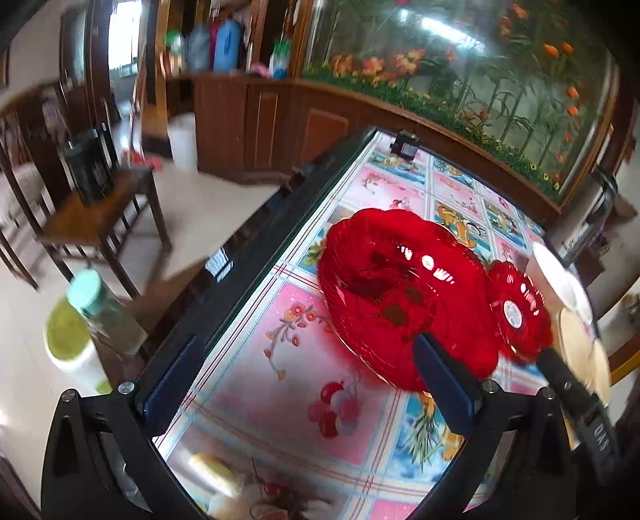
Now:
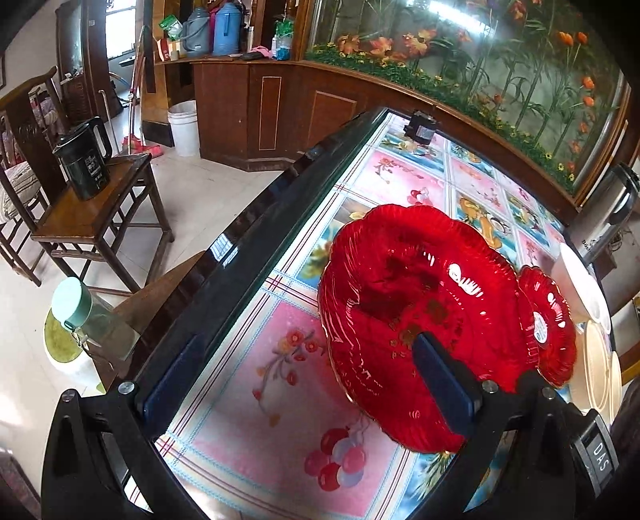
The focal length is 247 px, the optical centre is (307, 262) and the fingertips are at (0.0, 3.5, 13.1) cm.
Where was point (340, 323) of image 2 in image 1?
[334, 300]
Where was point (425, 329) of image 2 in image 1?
[403, 309]
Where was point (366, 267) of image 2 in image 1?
[353, 258]
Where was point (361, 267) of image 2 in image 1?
[349, 258]
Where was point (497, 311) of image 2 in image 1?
[469, 297]
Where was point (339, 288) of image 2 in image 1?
[332, 274]
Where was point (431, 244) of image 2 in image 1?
[409, 242]
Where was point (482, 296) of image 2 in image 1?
[454, 285]
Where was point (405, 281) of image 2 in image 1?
[386, 270]
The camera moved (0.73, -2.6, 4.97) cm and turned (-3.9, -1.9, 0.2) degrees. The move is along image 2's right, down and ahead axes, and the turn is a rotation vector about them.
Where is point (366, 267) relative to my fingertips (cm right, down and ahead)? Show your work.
Same point in image 1: (353, 258)
Lens distortion: small
Without the rotation = (353, 258) rotated by (3.9, 1.9, -0.2) degrees = (362, 241)
Shift in y = 241 - 267 = -26 px
Pixels from centre = 241 - 262 = -21 px
Depth = (focal length * move down - pixels from centre * move ahead) / shift = (247 * (-2.6) - (-21) * 4.97) / (-26) = (-642.2 - (-104.37)) / (-26) = -537.83 / (-26) = 20.7 cm
Right of the camera = (x - centre x) * depth / focal length = (366 - 307) * 20.7 / 247 = 4.9 cm
Down from the camera = (y - centre y) * depth / focal length = (267 - 262) * 20.7 / 247 = 0.4 cm
From the fingertips = (right, down, depth) - fingertips = (4.9, 0.4, 20.7) - (0.0, 3.5, 13.1) = (4.9, -3.1, 7.6) cm
Between the fingers? no
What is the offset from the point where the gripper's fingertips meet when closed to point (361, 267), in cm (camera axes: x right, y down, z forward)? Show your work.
Same point in image 1: (349, 258)
Lens distortion: small
Without the rotation = (349, 258) rotated by (3.9, 1.9, -0.2) degrees = (358, 241)
Shift in y = 241 - 267 = -26 px
Pixels from centre = 241 - 262 = -21 px
Depth = (focal length * move down - pixels from centre * move ahead) / shift = (247 * (-2.6) - (-21) * 4.97) / (-26) = (-642.2 - (-104.37)) / (-26) = -537.83 / (-26) = 20.7 cm
Right of the camera = (x - centre x) * depth / focal length = (361 - 307) * 20.7 / 247 = 4.5 cm
Down from the camera = (y - centre y) * depth / focal length = (267 - 262) * 20.7 / 247 = 0.4 cm
From the fingertips = (right, down, depth) - fingertips = (4.5, 0.4, 20.7) - (0.0, 3.5, 13.1) = (4.5, -3.1, 7.6) cm
Between the fingers? no
